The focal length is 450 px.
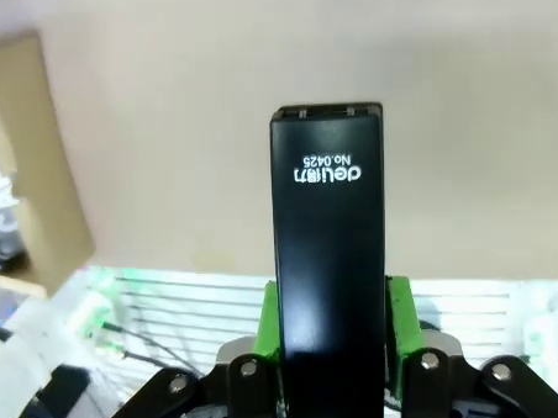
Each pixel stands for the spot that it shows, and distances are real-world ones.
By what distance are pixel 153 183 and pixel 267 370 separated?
31.5 centimetres

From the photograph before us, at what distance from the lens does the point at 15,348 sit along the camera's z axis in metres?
0.575

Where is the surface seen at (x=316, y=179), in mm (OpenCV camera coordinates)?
(9, -7, 109)

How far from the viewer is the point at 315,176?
0.109 metres

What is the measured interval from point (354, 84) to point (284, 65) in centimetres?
5.2

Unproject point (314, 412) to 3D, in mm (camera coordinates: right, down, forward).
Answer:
(9, 56, 115)

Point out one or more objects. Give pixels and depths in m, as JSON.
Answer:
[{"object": "black stapler", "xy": [326, 204], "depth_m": 0.109}]

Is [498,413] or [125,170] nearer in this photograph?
[498,413]

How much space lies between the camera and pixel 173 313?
0.708 meters

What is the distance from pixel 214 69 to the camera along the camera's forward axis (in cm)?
32.5

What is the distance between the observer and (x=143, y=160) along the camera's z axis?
388 millimetres

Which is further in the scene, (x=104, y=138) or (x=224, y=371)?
(x=104, y=138)

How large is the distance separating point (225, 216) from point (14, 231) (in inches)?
9.65

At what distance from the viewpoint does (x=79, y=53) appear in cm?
35.2

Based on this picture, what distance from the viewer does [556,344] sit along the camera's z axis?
0.443 metres

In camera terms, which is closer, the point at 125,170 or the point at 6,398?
the point at 125,170

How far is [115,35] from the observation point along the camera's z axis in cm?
33.3

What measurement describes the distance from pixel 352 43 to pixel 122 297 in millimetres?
593
